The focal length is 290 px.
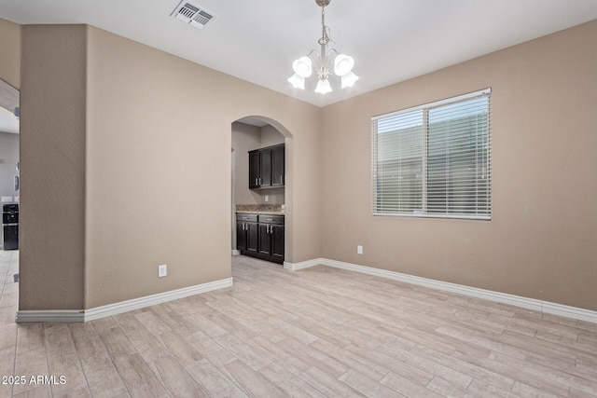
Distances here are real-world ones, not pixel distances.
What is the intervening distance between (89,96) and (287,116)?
8.47 feet

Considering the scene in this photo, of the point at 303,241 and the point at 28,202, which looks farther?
the point at 303,241

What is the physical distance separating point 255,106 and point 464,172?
286 centimetres

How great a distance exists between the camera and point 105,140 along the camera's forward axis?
110 inches

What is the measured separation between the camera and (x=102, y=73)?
2.78 m

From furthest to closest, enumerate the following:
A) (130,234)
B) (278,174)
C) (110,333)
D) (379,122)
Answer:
(278,174) > (379,122) > (130,234) > (110,333)

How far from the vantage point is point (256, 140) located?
641cm

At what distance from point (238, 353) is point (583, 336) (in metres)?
2.78

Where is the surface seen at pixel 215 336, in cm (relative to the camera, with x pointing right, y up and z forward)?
(-68, -112, 235)

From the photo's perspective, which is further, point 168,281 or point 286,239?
point 286,239

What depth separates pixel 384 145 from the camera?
13.9ft

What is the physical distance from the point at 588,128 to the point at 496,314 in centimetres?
194

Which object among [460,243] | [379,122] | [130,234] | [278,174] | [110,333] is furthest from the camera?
[278,174]

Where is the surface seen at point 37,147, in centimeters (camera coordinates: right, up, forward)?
(-238, 47, 262)

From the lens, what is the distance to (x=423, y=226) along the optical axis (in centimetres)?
377

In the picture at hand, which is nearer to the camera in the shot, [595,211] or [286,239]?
[595,211]

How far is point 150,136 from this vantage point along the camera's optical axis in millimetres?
3074

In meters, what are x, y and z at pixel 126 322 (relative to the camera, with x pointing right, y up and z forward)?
(-1.57, -1.12, 2.61)

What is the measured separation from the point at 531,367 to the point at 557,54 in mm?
2869

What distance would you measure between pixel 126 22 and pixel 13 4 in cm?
81

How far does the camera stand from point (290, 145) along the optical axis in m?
4.68

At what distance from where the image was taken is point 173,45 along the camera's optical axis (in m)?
3.06

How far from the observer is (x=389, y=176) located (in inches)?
165
